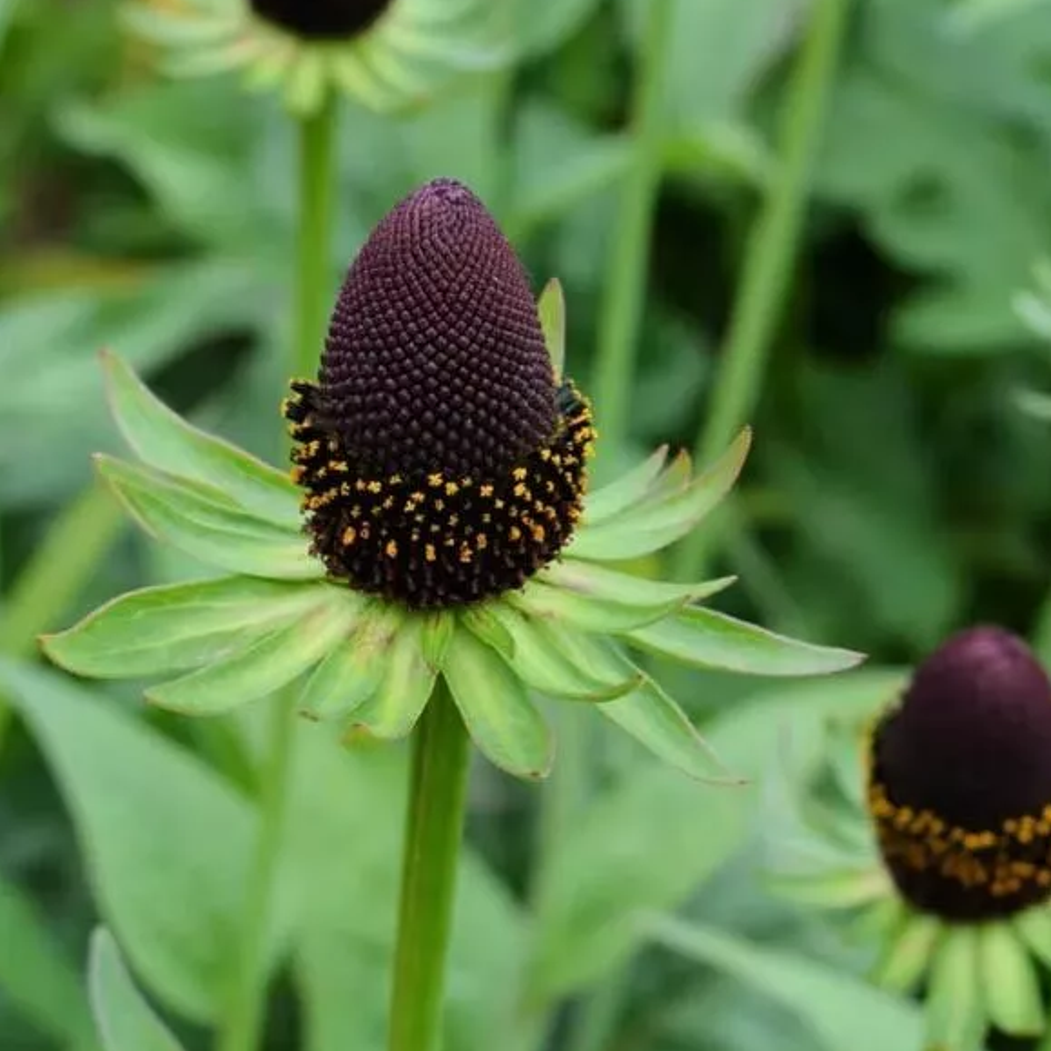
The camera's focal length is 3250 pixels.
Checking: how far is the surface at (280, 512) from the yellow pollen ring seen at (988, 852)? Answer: 90 mm or so.
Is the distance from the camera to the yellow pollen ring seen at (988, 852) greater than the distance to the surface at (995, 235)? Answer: No.
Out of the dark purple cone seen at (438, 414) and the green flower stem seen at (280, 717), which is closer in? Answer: Closer: the dark purple cone
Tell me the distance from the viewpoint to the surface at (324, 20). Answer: Close to 410 mm.
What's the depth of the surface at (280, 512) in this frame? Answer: Estimated at 321 mm.
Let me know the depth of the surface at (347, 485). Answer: The surface at (347, 485) sits about 303 mm away.
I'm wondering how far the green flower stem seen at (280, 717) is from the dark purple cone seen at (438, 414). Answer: They're about 101 mm apart.
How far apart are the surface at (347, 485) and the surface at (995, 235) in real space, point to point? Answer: Best guess: 296 mm.
